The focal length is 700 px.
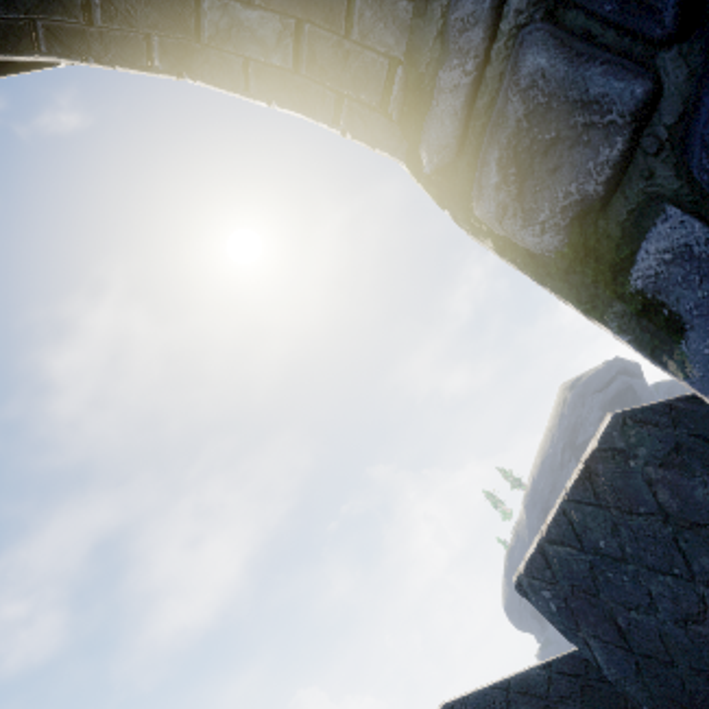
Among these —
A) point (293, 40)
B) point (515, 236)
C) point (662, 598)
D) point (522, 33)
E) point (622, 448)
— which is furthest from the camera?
point (662, 598)

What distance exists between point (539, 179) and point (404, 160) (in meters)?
0.49

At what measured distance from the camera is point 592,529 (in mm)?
2882

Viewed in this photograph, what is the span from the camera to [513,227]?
184cm

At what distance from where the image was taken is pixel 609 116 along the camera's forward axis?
149 centimetres

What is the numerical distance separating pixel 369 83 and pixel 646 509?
6.03 ft

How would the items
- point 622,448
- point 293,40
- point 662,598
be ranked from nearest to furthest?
point 293,40, point 622,448, point 662,598

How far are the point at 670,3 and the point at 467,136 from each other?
24.7 inches

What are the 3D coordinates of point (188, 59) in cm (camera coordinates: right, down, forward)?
(-53, -97, 224)

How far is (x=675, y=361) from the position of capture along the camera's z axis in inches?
66.0

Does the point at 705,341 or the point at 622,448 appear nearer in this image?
the point at 705,341

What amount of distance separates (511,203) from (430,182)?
302mm

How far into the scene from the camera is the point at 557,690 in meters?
4.86

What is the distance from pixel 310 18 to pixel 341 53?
0.14 metres

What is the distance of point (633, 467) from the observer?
2567 millimetres

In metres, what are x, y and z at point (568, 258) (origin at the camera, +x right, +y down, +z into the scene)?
(0.56, -0.26, 1.75)

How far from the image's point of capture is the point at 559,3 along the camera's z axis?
1452 millimetres

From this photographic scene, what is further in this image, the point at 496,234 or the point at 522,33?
the point at 496,234

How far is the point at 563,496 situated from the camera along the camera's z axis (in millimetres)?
2957

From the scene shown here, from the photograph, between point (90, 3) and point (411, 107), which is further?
point (90, 3)

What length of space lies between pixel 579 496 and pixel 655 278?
4.86 ft

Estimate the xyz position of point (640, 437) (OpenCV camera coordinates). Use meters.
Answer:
(1.05, 0.29, 2.51)

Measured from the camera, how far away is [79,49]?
7.33 feet
